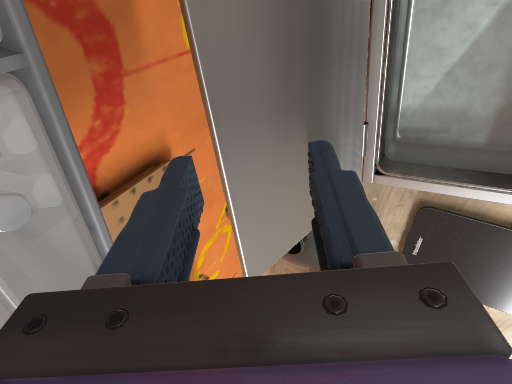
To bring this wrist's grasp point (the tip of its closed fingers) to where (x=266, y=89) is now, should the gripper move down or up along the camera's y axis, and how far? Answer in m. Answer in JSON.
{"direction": "up", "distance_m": 0.056}

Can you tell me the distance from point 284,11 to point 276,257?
0.183 m

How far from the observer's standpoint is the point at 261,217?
0.237 m

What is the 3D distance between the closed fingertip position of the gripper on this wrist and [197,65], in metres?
0.063

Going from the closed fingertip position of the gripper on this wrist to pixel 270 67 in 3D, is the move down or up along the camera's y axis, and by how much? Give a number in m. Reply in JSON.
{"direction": "up", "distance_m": 0.069}

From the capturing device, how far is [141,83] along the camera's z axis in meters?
0.342

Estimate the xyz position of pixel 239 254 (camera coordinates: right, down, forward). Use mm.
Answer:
(-12, 47, 236)

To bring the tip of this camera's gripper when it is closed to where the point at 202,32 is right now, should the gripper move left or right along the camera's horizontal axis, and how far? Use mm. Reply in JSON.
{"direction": "left", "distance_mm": 25}

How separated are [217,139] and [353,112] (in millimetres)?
157

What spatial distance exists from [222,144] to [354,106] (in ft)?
0.506

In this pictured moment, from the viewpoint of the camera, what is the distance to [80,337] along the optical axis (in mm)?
61

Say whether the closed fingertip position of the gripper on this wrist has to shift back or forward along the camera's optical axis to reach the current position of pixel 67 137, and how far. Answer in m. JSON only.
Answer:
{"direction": "back", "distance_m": 0.038}

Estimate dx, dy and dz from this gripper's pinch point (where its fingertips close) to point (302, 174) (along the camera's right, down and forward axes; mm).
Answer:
(40, -6, 105)

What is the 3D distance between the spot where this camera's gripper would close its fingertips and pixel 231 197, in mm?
57

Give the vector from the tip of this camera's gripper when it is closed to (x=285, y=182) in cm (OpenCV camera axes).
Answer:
(2.4, 0.1, 9.2)

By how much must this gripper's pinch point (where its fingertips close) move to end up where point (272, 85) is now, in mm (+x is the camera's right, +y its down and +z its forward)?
(12, -60, 49)

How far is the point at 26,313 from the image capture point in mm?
68

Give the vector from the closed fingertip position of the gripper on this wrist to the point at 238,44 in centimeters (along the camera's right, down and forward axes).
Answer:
(-0.8, -7.2, 2.0)

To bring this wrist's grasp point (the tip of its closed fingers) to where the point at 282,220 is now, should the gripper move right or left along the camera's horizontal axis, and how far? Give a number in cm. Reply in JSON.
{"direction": "right", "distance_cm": 2.3}

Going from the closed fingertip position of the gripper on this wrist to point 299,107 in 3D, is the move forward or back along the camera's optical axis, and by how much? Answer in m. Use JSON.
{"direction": "forward", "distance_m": 0.075}
